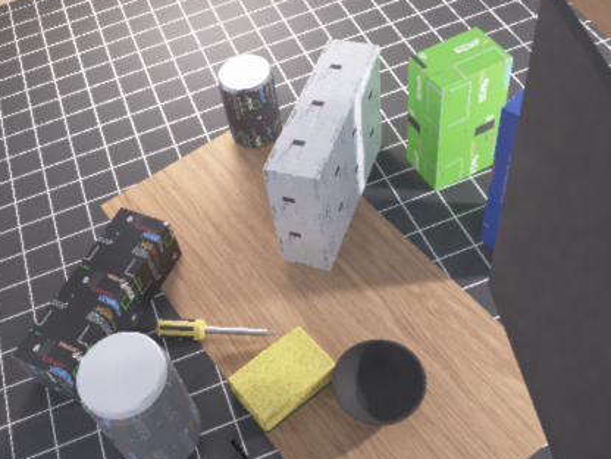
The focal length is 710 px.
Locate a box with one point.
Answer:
(456, 106)

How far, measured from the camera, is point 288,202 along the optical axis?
779mm

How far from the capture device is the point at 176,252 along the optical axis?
34.89 inches

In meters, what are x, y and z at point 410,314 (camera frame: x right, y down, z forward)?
(0.119, 0.096, 0.817)

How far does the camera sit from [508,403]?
74.2cm

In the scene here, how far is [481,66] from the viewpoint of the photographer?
2.633ft

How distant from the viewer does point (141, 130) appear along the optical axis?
1.051 metres

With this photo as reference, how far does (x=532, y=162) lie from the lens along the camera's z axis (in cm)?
51.4

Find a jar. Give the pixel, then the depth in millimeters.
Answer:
[138, 402], 618 millimeters

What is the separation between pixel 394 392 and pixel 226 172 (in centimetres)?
39.1

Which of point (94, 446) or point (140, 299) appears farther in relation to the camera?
point (140, 299)

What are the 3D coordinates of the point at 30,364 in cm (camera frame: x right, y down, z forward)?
(-29.7, 14.5, 74.9)

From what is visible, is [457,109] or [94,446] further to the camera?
[457,109]

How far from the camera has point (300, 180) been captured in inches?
29.18

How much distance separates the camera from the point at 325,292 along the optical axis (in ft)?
2.774

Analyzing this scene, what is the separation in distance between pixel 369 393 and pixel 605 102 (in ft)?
1.480

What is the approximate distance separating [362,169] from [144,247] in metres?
0.288

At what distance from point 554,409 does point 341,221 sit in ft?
1.194
